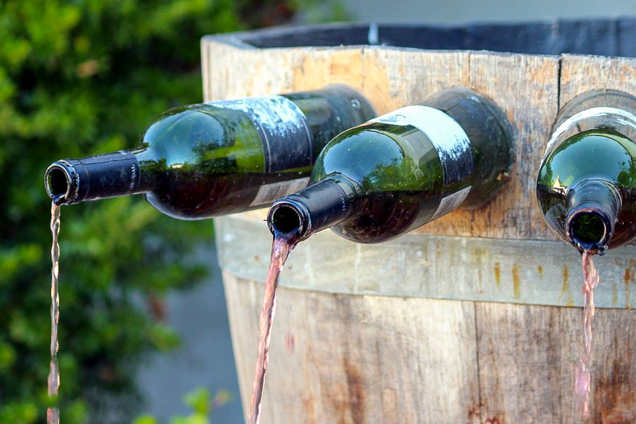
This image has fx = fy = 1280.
(1) How much distance lies between the white bottle label located at [618, 114] and the point at [439, 135], point to point? Answer in a sentence.
Solution: The white bottle label located at [618, 114] and the point at [439, 135] sit about 12 centimeters from each other.
(2) Report the depth value at the green glass wine bottle located at [217, 154]. Answer in a sentence.
Solution: The photo places the green glass wine bottle located at [217, 154] at a depth of 87 centimeters.
(3) If you measured from the camera, would the point at [252, 307] or the bottle lip located at [581, 217] be closer? Answer in a sentence.
Solution: The point at [252, 307] and the bottle lip located at [581, 217] differ in depth, and the closer of them is the bottle lip located at [581, 217].
(4) Find the distance between the white bottle label located at [618, 114] and the camera. Answer in a sentence.
Solution: From the viewpoint of this photo, the white bottle label located at [618, 114] is 87 centimeters away.
(5) How far does the dark foil neck capsule located at [93, 177] lie from the point of view of this shot? Answer in a sentence.
Solution: The depth of the dark foil neck capsule located at [93, 177] is 82 centimeters.
(6) Can you tell me whether the point at [328, 327] or the point at [439, 135] is closer to the camera? Answer in a sentence.
Solution: In the comparison between the point at [328, 327] and the point at [439, 135], the closer to the camera is the point at [439, 135].
(7) camera to the point at [293, 339] distance pls
Answer in a sentence.
Solution: From the viewpoint of this photo, the point at [293, 339] is 105 centimeters away.
(8) Give an estimate of the distance between the dark foil neck capsule located at [93, 177] and the point at [252, 307]. Answer in a sentence.
Solution: Measured point to point, the dark foil neck capsule located at [93, 177] and the point at [252, 307] are 31 centimeters apart.
